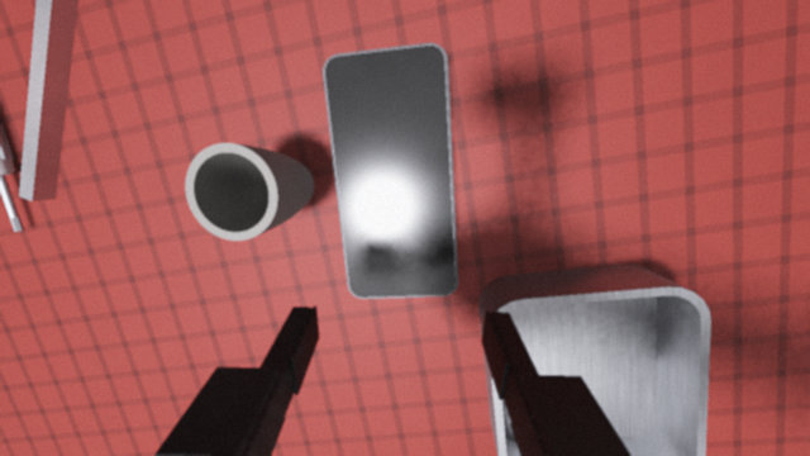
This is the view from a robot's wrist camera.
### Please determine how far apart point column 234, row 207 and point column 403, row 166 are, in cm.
10 centimetres

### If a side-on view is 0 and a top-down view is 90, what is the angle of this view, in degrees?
77 degrees

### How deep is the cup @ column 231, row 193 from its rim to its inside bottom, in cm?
6 centimetres

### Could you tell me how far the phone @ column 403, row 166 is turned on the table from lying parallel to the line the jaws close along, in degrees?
84 degrees

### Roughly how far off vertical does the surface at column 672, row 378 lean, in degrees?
0 degrees

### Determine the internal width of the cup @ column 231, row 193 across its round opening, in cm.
4 centimetres

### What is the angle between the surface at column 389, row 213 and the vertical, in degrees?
90 degrees

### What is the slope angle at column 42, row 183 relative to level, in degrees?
90 degrees

